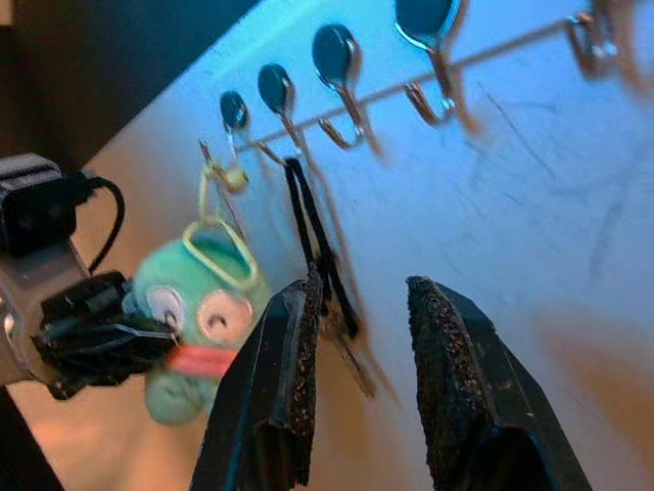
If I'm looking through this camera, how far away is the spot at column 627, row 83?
Roughly 102 mm from the viewpoint.
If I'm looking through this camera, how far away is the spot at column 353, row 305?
Roughly 212 mm from the viewpoint.
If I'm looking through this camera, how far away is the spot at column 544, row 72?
Roughly 114 mm from the viewpoint.
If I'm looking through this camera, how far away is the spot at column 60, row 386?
Roughly 201 mm from the viewpoint.
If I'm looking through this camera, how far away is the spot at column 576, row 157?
Roughly 117 mm from the viewpoint.
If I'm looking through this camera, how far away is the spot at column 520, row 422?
Roughly 65 mm from the viewpoint.
